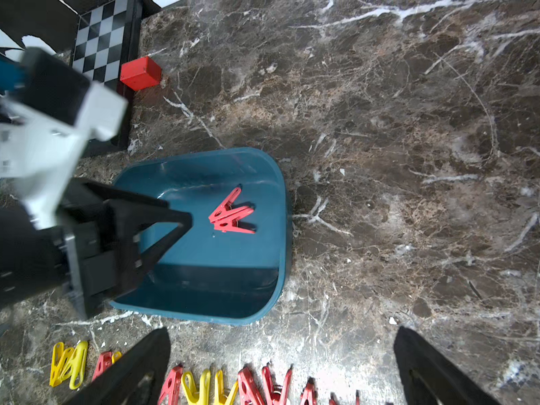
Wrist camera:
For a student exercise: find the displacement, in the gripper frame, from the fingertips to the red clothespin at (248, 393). left by 3.6 centimetres; down by 19.8 centimetres; forward by 7.8 centimetres
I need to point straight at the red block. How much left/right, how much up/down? left by 23.0 centimetres; up by 10.5 centimetres
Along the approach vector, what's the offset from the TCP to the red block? roughly 35.7 centimetres
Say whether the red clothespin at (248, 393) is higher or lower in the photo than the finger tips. lower
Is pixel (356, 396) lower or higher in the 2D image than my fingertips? lower
